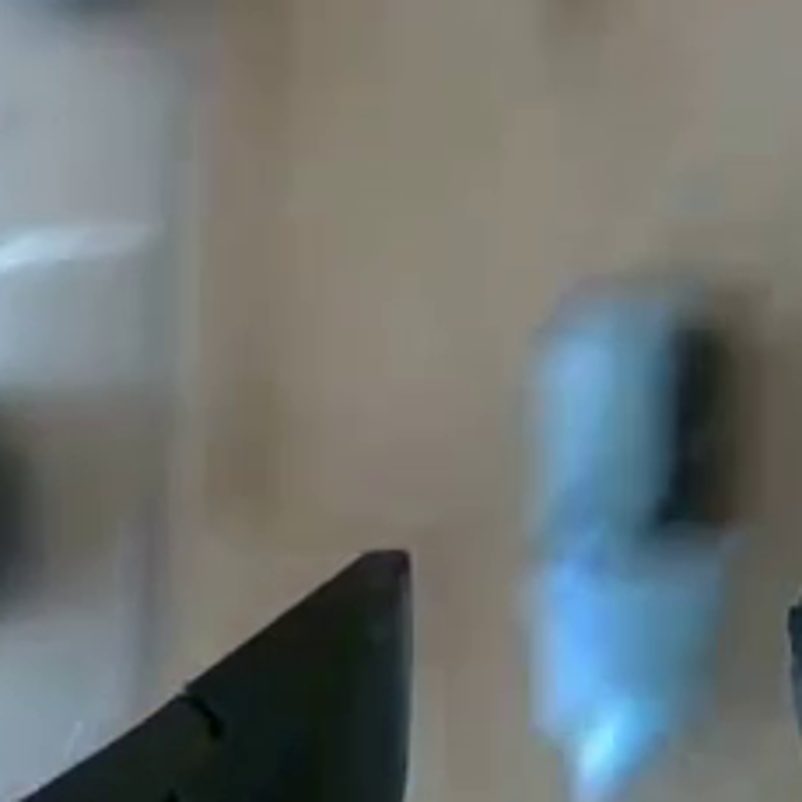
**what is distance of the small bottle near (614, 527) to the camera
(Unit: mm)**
It's 117 mm away.

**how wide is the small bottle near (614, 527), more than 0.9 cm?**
Yes

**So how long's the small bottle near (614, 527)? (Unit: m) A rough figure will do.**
close to 0.05 m

